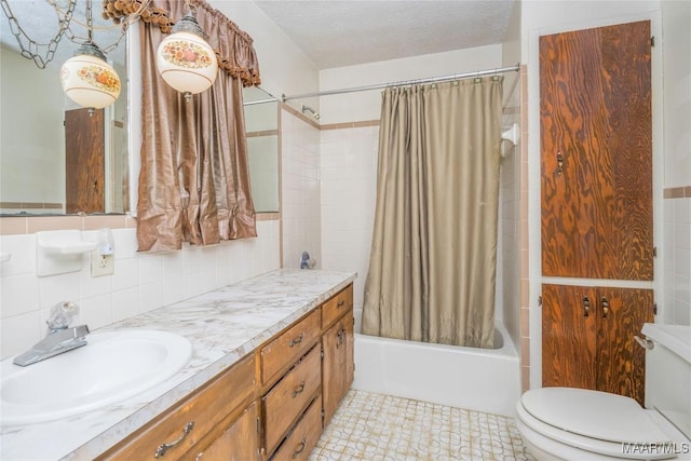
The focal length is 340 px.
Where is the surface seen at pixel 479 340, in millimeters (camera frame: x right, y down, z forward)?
(847, 694, 2135)

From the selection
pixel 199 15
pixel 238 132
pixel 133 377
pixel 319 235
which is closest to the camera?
pixel 133 377

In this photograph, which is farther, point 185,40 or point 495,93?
point 495,93

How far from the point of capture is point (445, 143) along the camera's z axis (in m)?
2.17

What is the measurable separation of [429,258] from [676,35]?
1.57m

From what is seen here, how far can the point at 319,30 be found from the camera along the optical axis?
232cm

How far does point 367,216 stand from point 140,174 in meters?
1.90

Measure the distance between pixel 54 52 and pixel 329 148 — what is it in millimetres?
2078

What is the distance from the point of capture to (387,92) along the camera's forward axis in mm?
2307

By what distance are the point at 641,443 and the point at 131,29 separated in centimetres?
224

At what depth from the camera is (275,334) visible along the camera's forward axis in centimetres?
116

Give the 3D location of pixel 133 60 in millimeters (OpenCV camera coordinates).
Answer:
(-789, -630, 1259)

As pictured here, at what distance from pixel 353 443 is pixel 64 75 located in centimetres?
190

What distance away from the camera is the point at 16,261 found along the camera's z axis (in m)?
0.91

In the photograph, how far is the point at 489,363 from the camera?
6.27 feet

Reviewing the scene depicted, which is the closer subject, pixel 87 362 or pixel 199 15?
pixel 87 362

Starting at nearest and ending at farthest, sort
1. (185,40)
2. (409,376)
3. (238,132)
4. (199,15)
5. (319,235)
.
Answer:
(185,40), (199,15), (238,132), (409,376), (319,235)

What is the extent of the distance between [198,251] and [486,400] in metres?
1.76

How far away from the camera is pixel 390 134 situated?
2.27 m

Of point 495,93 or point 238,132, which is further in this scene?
point 495,93

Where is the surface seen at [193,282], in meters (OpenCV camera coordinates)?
(-0.68, 0.23, 1.51)

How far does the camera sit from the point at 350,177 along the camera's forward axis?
2932mm

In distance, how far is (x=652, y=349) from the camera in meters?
1.26
